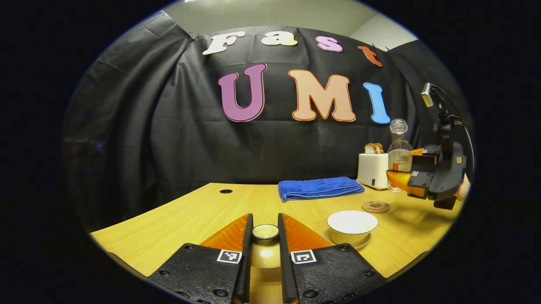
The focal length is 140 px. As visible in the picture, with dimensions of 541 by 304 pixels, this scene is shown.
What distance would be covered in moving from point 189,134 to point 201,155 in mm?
130

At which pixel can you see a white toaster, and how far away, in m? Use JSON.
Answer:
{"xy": [373, 169], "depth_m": 0.449}

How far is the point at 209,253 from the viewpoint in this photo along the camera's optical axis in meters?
0.058

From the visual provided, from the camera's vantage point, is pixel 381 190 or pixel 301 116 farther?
pixel 301 116

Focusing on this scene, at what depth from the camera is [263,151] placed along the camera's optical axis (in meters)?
0.639

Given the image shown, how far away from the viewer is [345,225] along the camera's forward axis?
0.523ft

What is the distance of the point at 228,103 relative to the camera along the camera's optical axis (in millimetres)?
612

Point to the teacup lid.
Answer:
(266, 233)

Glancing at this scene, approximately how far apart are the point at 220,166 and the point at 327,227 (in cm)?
55.8

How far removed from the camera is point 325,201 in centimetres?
39.3

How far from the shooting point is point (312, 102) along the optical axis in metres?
0.609

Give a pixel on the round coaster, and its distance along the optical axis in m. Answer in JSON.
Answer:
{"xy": [376, 207], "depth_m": 0.267}

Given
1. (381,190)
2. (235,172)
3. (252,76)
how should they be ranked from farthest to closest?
1. (235,172)
2. (252,76)
3. (381,190)

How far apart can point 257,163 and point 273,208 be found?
0.315 m

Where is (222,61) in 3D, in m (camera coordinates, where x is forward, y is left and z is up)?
(0.609, 0.265, 0.587)

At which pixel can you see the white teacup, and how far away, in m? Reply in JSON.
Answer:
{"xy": [352, 222], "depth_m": 0.163}

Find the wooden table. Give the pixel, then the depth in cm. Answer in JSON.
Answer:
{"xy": [196, 217], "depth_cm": 26.6}

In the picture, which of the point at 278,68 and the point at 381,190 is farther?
the point at 278,68

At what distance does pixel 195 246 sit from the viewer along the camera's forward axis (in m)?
0.062

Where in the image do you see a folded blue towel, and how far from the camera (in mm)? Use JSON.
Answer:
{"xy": [320, 187], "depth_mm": 488}

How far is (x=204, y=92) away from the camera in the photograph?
0.595m

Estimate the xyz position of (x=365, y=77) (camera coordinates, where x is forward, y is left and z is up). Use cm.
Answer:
(59.1, -58.2, 52.0)

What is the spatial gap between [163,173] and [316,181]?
67.8 cm
